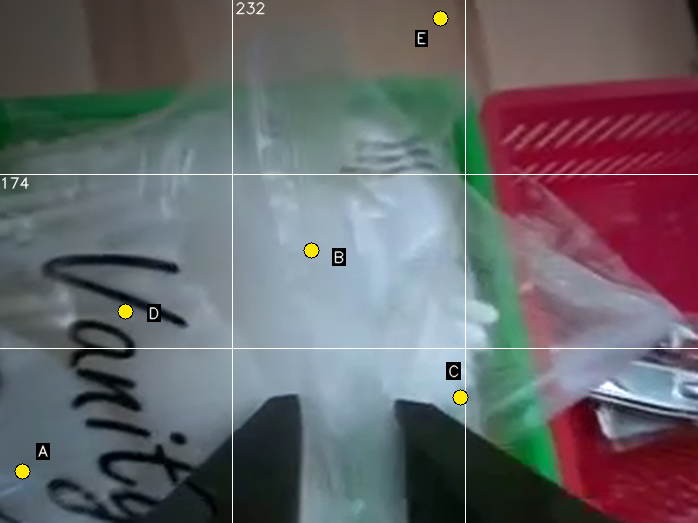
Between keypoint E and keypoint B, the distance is 6.2 inches.
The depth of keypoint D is 4.1 inches.
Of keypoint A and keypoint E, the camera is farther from keypoint E.
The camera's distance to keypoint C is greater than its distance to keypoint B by 1.0 inches.
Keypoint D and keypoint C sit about 2.9 inches from each other.
